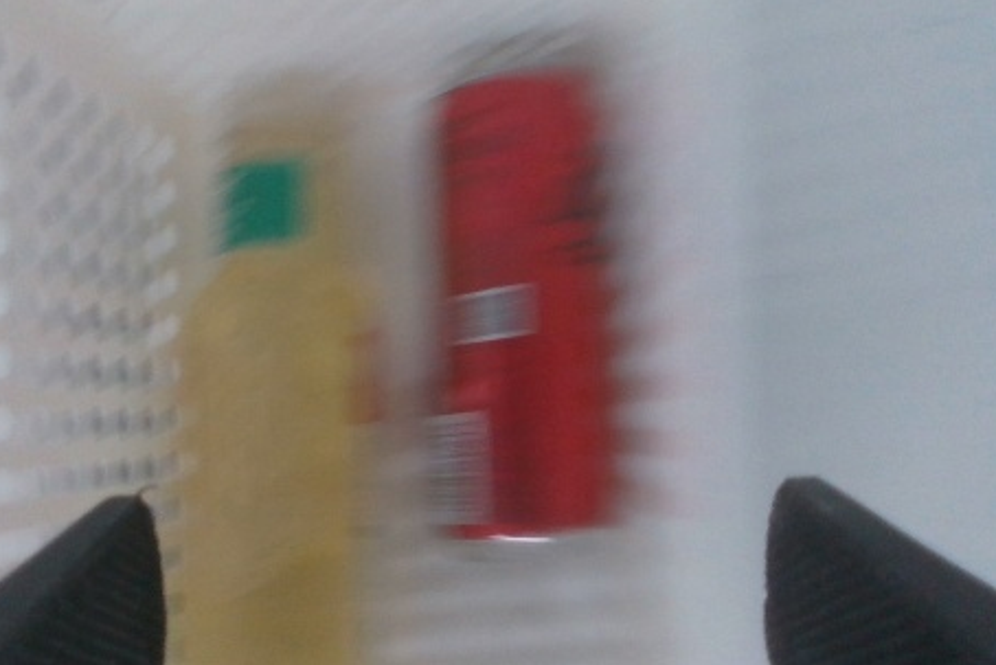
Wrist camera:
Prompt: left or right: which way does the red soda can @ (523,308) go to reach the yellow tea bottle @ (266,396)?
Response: Left.

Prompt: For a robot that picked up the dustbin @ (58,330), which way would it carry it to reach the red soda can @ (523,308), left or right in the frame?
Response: Right.

